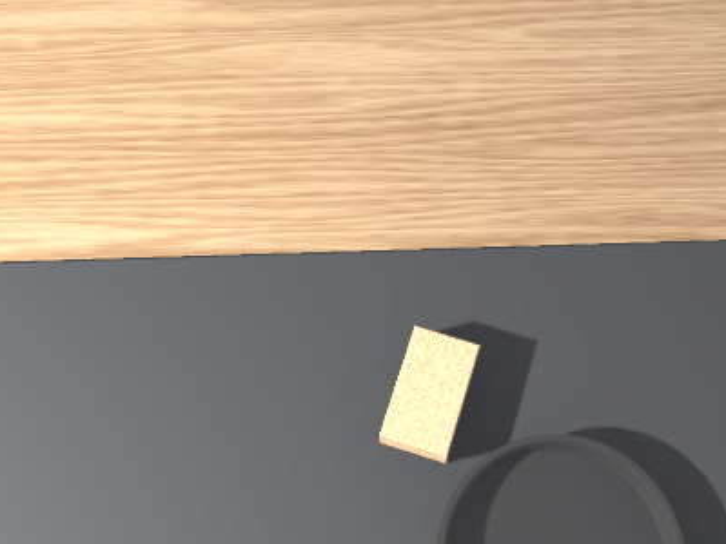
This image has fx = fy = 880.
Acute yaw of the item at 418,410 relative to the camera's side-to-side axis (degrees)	72
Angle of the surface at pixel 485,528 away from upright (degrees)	90
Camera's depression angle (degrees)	69
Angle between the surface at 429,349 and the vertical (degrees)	90
